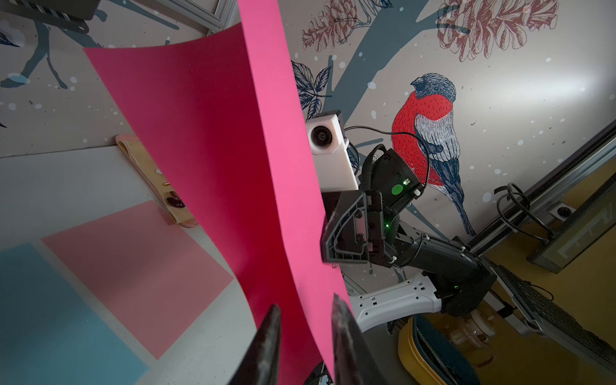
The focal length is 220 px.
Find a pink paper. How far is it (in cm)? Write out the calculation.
Pixel: (152, 276)
Edges: (96, 219), (195, 319)
Apparent size = √((195 - 96)² + (319 - 219)²) = 141 px
Real size ≈ 29.4 cm
Depth = focal length · real size / apparent size = 220 · 29.4 / 141 = 45.9 cm
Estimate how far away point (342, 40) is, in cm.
61.9
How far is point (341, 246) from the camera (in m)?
0.185
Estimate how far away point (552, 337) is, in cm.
43.7
